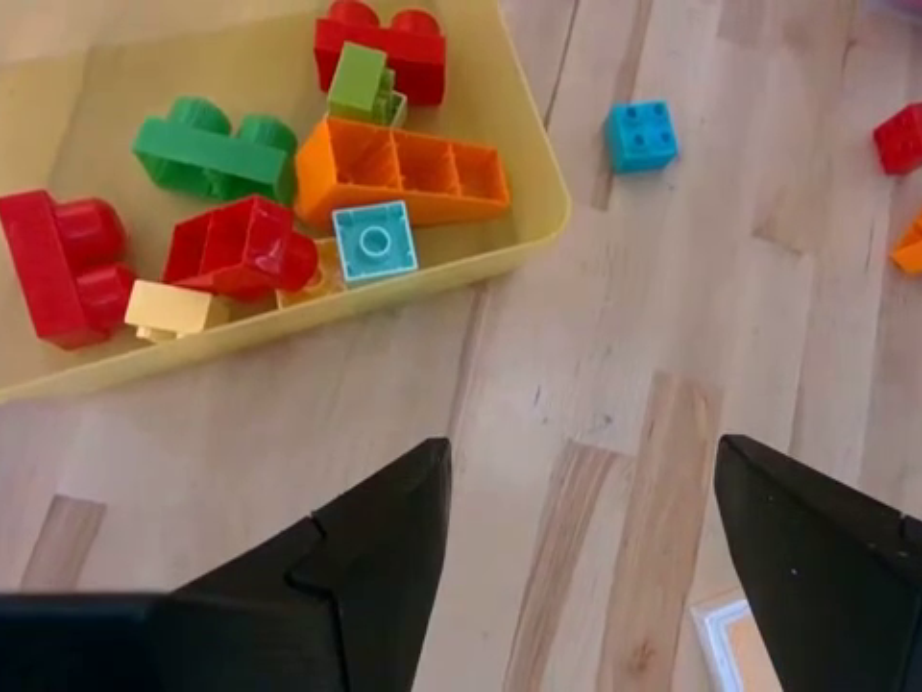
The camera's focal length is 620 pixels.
**Question:** If the little red block near <909, 137> were moved to the opposite side of the gripper, would it then be to the right of the gripper from the camera's view?
**Answer:** no

**Question:** Taking x to grow rightward, would the offset dx = x_centre - x_object for the small blue block near <640, 137> be negative or positive?
**Answer:** negative

**Question:** Reading the image from its right edge, does the little red block near <909, 137> come later than the small blue block near <640, 137>?
**Answer:** no

